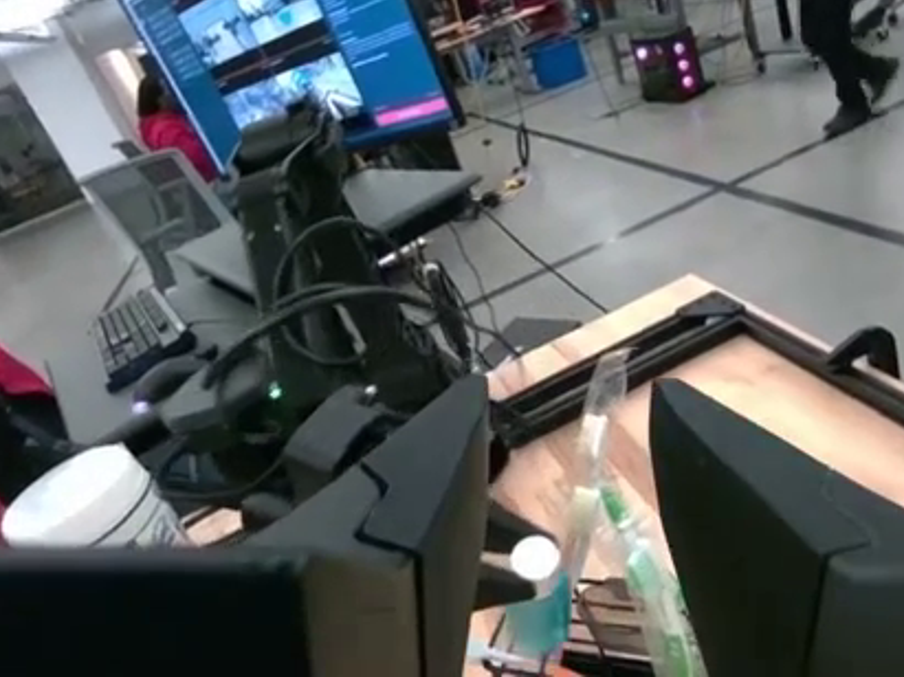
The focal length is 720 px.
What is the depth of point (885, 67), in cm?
376.9
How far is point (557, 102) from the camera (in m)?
5.926
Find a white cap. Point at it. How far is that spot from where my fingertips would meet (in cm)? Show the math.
Where the fingertips would meet: at (571, 405), depth ≈ 10.9 cm
White cap: at (78, 502), depth ≈ 56.3 cm
Forward = object depth − fingertip depth = 56.3 − 10.9 = 45.4 cm
Right of the fingertips ≈ -34.7 cm
Down from the fingertips ≈ 15.5 cm
Straight-line distance = √(forward² + right² + down²) = √(45.4² + (-34.7)² + 15.5²) = 59.2 cm
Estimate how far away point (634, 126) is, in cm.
483.9
